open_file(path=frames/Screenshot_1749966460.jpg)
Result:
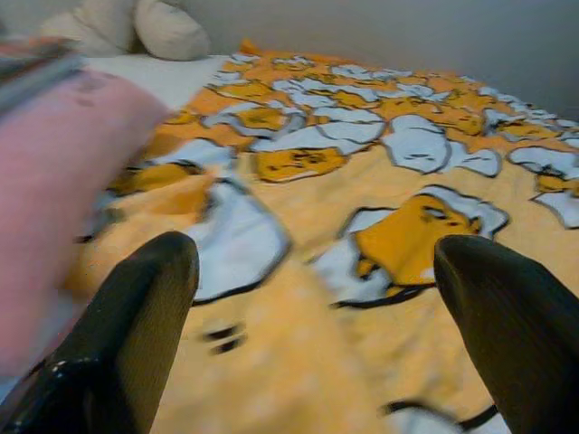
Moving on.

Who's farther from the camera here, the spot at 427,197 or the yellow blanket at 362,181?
The yellow blanket at 362,181
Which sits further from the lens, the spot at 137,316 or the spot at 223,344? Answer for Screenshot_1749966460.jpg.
The spot at 223,344
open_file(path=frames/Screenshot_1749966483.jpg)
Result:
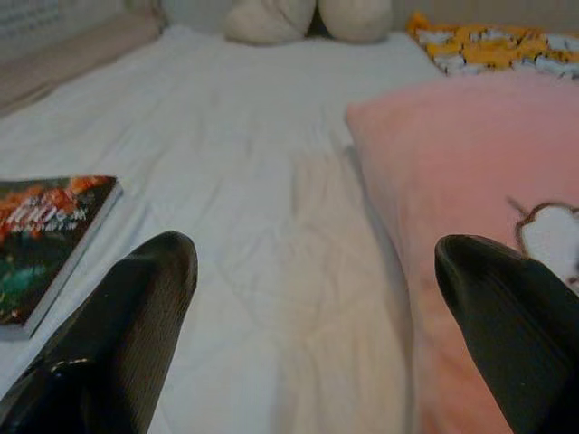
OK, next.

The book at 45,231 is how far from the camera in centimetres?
35.8 cm
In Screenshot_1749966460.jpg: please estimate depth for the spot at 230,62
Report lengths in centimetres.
109.5 cm
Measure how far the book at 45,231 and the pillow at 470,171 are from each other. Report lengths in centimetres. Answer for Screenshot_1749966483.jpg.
37.8 cm
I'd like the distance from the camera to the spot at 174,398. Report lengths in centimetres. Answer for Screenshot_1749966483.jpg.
25.4 cm
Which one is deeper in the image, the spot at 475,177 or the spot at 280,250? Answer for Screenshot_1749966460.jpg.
The spot at 475,177
